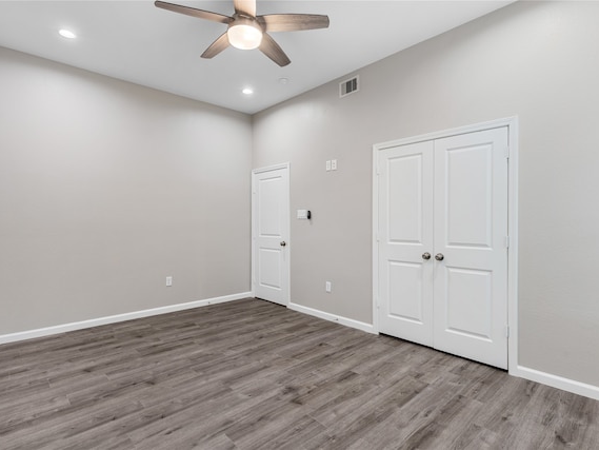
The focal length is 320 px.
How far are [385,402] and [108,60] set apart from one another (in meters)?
4.47

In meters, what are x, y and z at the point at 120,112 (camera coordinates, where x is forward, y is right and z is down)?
(4.14, -2.37, -1.49)

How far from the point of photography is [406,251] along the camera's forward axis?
3486 millimetres

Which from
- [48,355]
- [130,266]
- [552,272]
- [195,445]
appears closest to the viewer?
[195,445]

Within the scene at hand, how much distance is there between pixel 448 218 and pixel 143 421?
3029 mm

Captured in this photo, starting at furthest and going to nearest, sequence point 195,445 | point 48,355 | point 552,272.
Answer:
point 48,355 > point 552,272 > point 195,445

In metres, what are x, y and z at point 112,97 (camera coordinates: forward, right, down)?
(4.07, -2.43, -1.65)

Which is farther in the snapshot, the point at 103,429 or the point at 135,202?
the point at 135,202

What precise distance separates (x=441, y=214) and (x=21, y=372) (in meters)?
4.10

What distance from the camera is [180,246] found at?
470cm

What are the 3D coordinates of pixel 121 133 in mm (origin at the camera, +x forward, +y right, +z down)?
(4147, -2354, -1210)

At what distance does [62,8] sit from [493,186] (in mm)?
4107

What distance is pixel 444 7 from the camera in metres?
2.81

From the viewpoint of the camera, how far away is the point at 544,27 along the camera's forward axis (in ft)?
8.53

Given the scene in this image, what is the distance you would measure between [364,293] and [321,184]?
1.56 meters

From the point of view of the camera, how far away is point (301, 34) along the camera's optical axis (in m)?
3.16

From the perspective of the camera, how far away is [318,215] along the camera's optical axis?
446cm

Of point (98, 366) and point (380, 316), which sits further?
point (380, 316)

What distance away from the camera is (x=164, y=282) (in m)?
4.52

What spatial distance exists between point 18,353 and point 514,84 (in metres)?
5.25

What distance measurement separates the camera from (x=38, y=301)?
3.53m

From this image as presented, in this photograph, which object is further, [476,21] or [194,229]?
[194,229]

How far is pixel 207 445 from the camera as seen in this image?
185 cm
